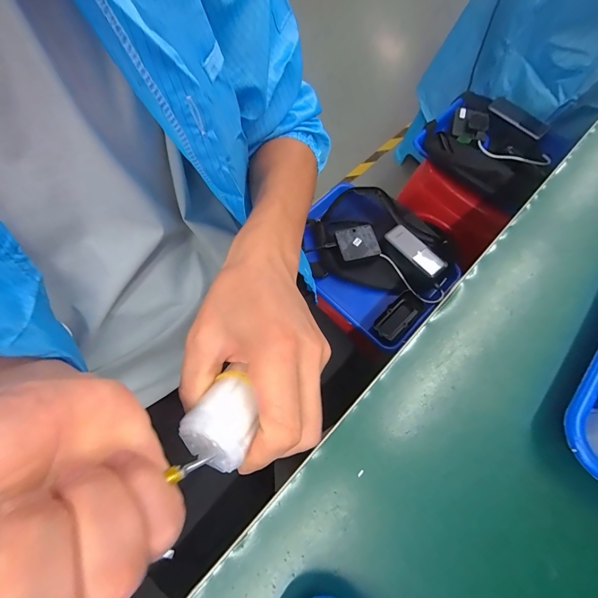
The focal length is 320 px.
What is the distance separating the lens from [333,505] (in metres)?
0.224

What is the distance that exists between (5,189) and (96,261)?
9.1 centimetres

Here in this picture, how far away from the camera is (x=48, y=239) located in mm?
244

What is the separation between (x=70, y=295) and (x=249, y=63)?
0.250m

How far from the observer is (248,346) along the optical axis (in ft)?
0.588

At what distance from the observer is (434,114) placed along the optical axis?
101.2cm

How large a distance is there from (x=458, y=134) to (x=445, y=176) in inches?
4.05

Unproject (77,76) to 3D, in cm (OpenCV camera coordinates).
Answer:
(-12.9, -12.9, 18.8)

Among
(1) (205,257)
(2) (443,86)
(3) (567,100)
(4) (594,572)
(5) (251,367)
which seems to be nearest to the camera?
(5) (251,367)

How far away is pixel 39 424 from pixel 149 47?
0.184 m

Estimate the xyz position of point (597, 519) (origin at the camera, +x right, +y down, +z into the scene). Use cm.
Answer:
(20.3, 15.0, 22.0)

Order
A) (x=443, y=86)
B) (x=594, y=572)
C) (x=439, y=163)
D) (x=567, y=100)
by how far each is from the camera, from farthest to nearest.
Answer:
1. (x=443, y=86)
2. (x=567, y=100)
3. (x=439, y=163)
4. (x=594, y=572)

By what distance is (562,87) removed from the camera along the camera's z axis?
29.08 inches

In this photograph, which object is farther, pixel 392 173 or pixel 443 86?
pixel 392 173

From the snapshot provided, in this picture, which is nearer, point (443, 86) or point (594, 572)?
point (594, 572)

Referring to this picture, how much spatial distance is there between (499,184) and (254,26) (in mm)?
564

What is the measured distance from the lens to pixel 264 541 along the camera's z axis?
0.216m

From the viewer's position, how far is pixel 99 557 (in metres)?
0.100

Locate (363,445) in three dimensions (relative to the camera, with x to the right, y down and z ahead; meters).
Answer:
(0.048, 0.108, 0.239)

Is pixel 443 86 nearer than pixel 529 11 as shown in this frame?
No

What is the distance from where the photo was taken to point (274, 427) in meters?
0.160

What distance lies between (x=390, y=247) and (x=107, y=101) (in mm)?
541

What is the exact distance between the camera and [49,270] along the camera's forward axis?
0.266 meters
